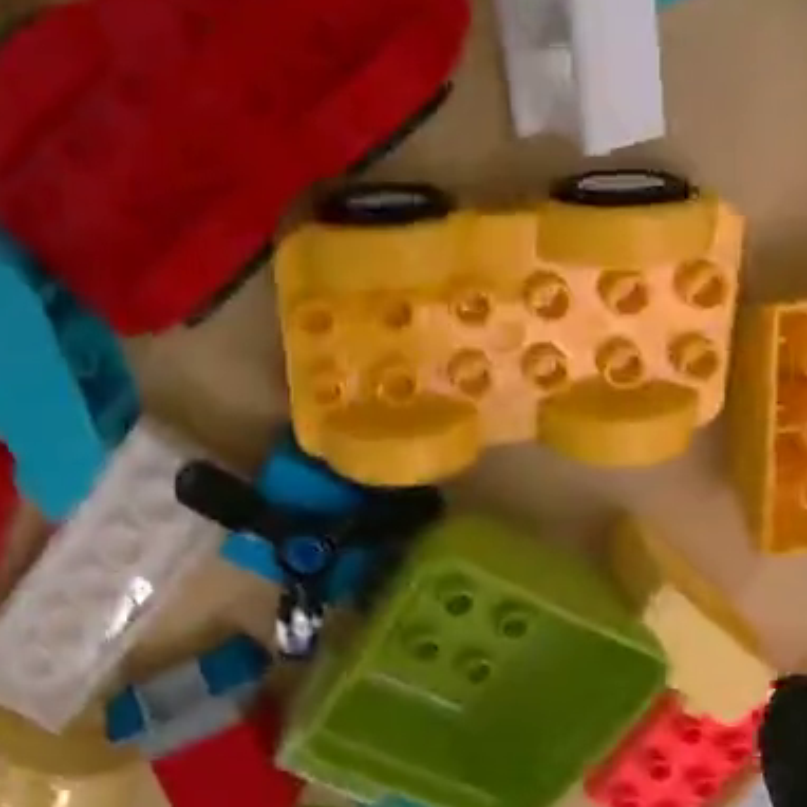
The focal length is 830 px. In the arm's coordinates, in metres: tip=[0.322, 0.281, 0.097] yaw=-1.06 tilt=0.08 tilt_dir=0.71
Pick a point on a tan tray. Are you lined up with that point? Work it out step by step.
Tan tray: pixel (759, 134)
Where the gripper would land: (373, 441)
Error right in the image ~ 0.085 m
Error up in the image ~ 0.060 m
Image right, in the arm's axes = (cos(yaw), sin(yaw)) = (cos(-1.06), sin(-1.06)) = (0.489, -0.872)
Image up, in the arm's axes = (-sin(yaw), cos(yaw)) = (0.872, 0.489)
Move = error right * image right + error up * image up = 0.085 * (0.489, -0.872) + 0.060 * (0.872, 0.489) = (0.094, -0.045) m
New position = tip + move = (0.322, 0.281) + (0.094, -0.045) = (0.416, 0.236) m
Distance to move = sqrt(0.094**2 + (-0.045)**2) = 0.104 m
Lined up (within 0.02 m)? 0.104 >= 0.02, so no
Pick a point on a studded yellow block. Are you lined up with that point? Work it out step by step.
Studded yellow block: pixel (510, 330)
Where the gripper would land: (373, 441)
Error right in the image ~ 0.028 m
Error up in the image ~ 0.022 m
Image right, in the arm's axes = (cos(yaw), sin(yaw)) = (cos(-1.06), sin(-1.06)) = (0.489, -0.872)
Image up, in the arm's axes = (-sin(yaw), cos(yaw)) = (0.872, 0.489)
Move = error right * image right + error up * image up = 0.028 * (0.489, -0.872) + 0.022 * (0.872, 0.489) = (0.033, -0.014) m
New position = tip + move = (0.322, 0.281) + (0.033, -0.014) = (0.355, 0.267) m
Distance to move = sqrt(0.033**2 + (-0.014)**2) = 0.036 m
Lined up (within 0.02 m)? 0.036 >= 0.02, so no
